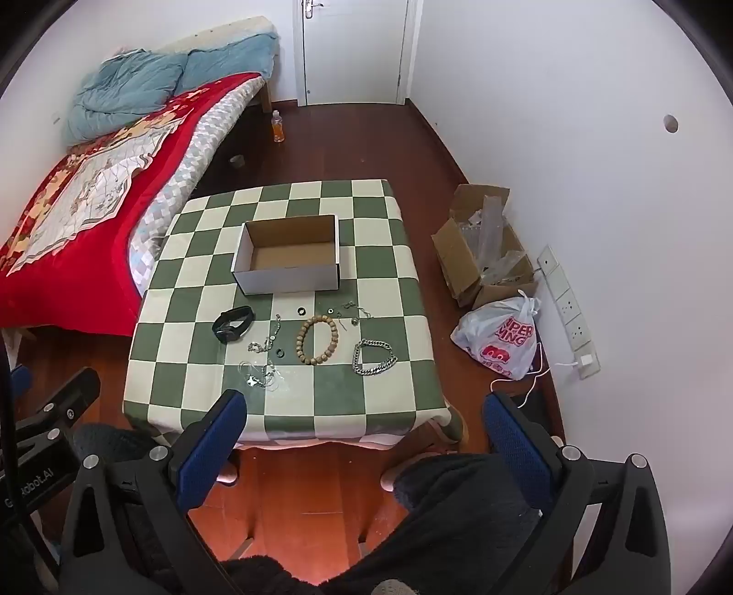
Determine the distance from the spot at pixel x=445, y=228 to the spot at pixel x=411, y=266.
A) 0.081m
B) 0.154m
C) 0.292m
D) 0.555m
D)
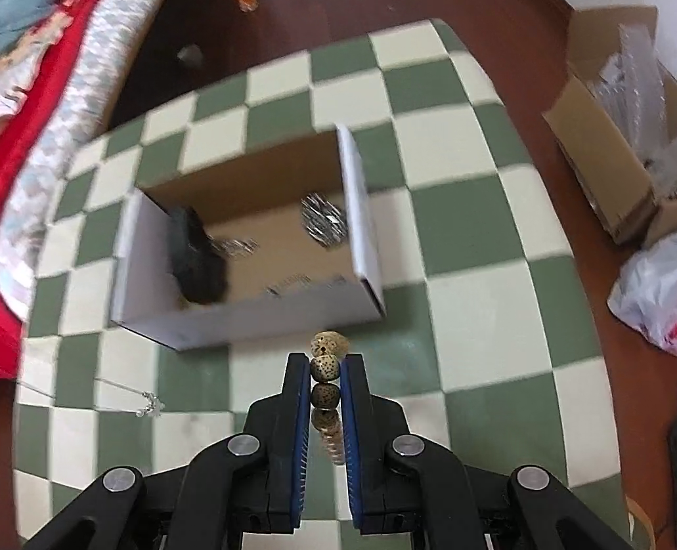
Determine the distance from the spot at pixel x=476, y=166 to the spot at pixel x=360, y=258.
A) 0.218m
B) 0.154m
C) 0.077m
D) 0.109m
B)
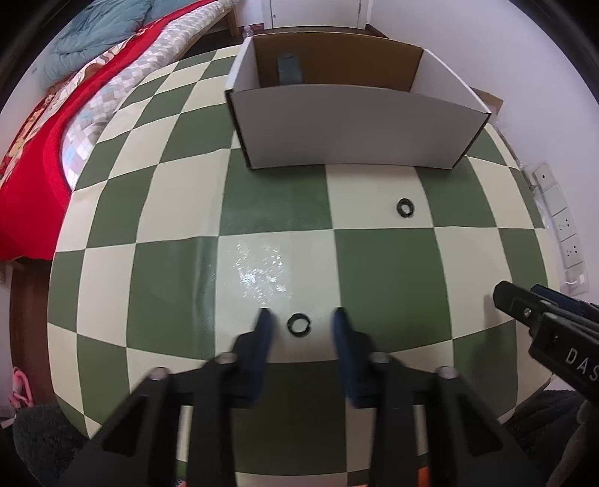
Determine the distance from the spot at pixel x=196, y=154 to the spot at pixel x=207, y=298.
A) 0.070m
B) 0.125m
C) 0.223m
B)
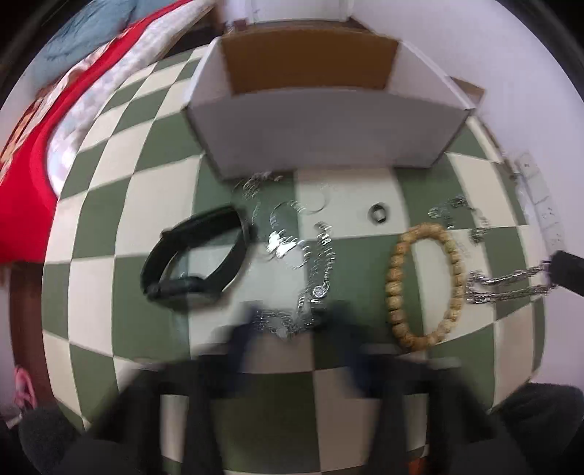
Determine the distance from the spot at pixel x=266, y=158 to the spot at pixel x=408, y=267.
A) 0.230m
B) 0.061m
C) 0.448m
D) 0.118m
D)
